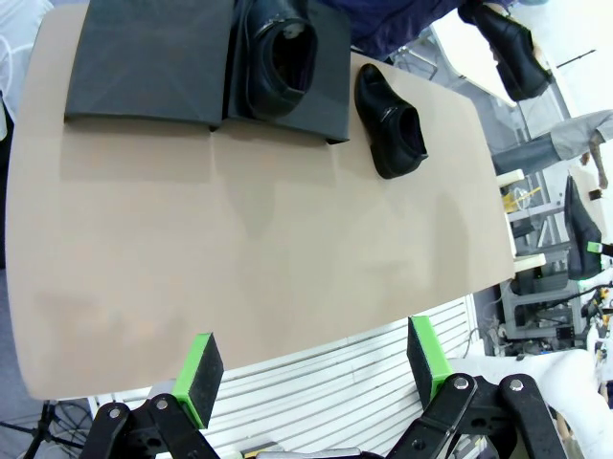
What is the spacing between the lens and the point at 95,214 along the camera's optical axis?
38.6cm

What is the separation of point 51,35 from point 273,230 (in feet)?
1.610

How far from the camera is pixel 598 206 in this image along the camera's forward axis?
2206mm

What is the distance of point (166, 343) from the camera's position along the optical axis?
0.408 meters

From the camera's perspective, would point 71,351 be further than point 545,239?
No

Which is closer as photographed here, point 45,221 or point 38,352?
point 38,352

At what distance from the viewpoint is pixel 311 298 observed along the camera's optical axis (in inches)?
21.31

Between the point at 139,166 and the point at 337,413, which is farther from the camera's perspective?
the point at 337,413

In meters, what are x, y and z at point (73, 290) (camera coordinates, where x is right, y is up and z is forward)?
(-0.293, -0.067, 0.354)

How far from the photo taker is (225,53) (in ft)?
1.417

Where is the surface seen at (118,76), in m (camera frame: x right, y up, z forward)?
(-0.239, 0.198, 0.353)

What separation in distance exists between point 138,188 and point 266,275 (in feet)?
0.730

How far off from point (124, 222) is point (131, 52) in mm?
224

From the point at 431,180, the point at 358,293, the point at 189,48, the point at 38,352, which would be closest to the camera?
the point at 38,352

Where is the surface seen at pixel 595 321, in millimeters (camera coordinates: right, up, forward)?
(2086, -630, 1870)

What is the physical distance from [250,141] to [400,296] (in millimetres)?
401

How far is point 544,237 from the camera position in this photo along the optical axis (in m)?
3.502

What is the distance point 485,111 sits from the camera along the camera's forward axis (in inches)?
124.03

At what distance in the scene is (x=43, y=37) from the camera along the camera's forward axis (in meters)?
0.354

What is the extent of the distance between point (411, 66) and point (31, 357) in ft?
9.707

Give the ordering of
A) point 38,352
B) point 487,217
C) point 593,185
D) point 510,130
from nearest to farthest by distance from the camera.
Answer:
point 38,352 → point 487,217 → point 593,185 → point 510,130

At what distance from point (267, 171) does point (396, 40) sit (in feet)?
1.584

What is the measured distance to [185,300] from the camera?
434 mm
